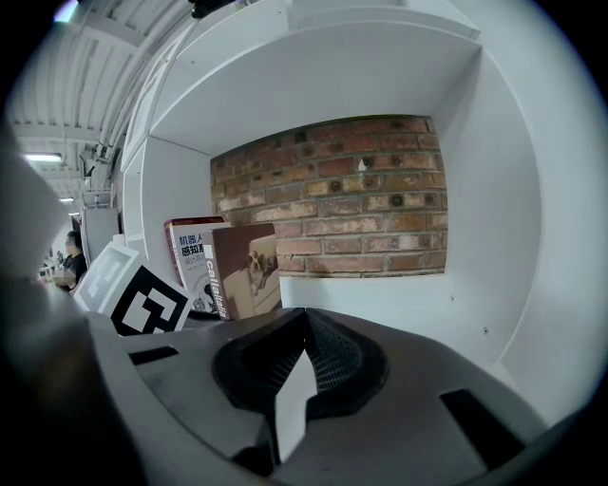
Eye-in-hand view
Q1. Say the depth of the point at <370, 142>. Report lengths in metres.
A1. 0.352 metres

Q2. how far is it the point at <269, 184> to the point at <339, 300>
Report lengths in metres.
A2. 0.422 metres

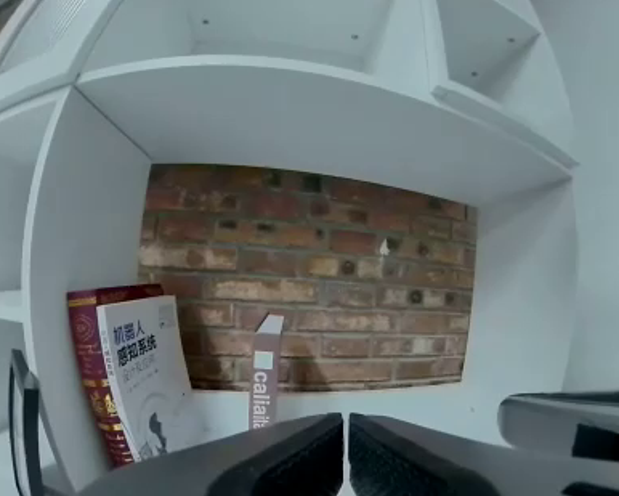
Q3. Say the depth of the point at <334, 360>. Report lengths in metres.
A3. 0.497 metres

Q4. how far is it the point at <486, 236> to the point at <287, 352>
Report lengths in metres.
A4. 0.517 metres

